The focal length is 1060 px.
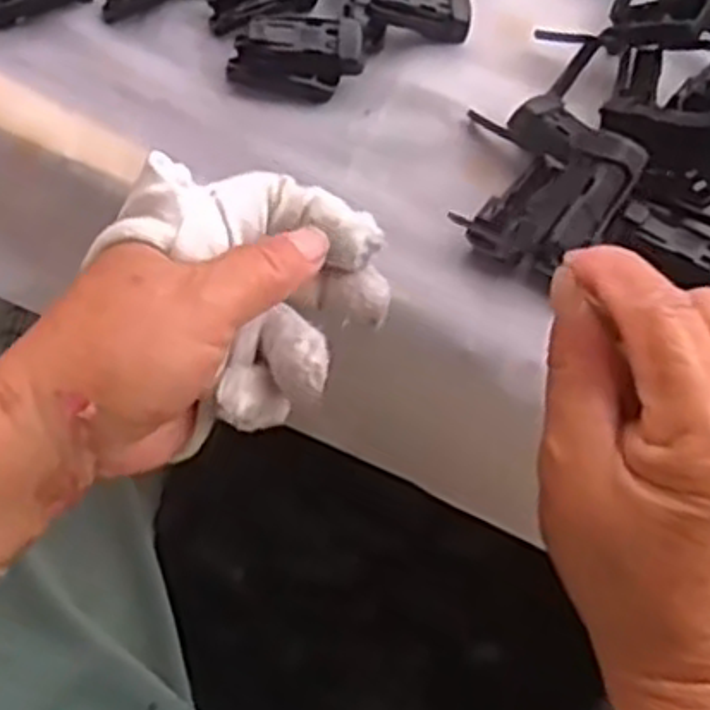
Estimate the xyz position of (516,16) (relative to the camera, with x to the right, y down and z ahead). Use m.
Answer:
(0.068, -0.145, 0.445)

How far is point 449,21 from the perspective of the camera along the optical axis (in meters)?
0.433

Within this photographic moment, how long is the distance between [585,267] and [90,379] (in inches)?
5.84

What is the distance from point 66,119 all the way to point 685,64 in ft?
0.834

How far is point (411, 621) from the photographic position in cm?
53.1

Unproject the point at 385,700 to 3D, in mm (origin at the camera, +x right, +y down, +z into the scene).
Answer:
(13, 162, 525)

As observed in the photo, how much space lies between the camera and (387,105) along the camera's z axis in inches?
17.01

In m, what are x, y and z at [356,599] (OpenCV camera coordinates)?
(0.000, 0.117, 0.530)

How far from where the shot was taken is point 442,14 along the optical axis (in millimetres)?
430

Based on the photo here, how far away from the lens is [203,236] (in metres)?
0.337

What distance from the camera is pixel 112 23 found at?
1.471ft

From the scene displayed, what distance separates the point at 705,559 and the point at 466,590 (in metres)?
0.254

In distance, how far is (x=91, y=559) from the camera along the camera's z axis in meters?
0.475

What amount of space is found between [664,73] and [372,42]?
118mm

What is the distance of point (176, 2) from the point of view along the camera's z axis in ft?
1.469

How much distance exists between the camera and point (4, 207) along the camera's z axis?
0.455 metres
